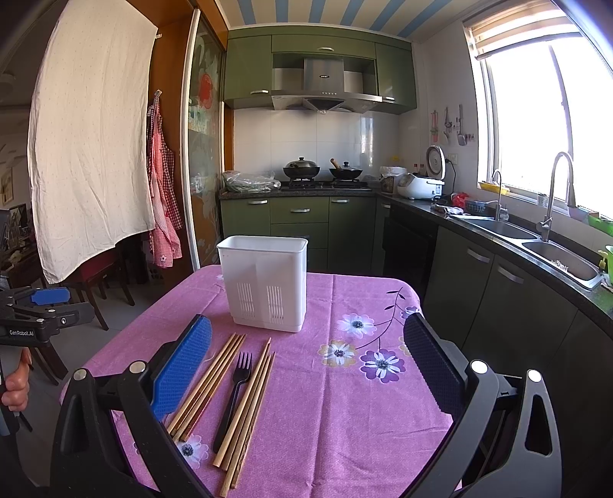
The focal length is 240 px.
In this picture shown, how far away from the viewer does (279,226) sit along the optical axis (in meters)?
1.91

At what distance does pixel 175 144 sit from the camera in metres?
1.12

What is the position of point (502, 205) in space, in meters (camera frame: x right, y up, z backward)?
(1.154, 0.275, -0.993)

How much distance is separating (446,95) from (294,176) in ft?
5.04

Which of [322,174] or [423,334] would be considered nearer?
[423,334]

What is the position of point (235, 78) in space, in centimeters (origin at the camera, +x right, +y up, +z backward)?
(-59.1, 150.2, -156.8)

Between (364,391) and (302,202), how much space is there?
168.0 centimetres

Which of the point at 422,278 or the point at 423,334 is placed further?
the point at 422,278

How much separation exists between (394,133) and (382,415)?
259.1 centimetres

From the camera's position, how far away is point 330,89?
5.651 feet

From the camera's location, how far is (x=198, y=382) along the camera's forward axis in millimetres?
286

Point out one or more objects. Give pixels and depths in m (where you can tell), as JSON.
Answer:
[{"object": "sink", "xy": [555, 257]}, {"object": "fork", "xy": [233, 395], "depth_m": 0.267}]

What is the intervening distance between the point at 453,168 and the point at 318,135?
132.0 cm

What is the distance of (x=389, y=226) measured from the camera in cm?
158.0

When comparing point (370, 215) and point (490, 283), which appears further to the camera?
point (370, 215)

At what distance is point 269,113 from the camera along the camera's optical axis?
80.54 inches

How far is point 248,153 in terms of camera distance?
7.104 feet

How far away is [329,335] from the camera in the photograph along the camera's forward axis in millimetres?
397
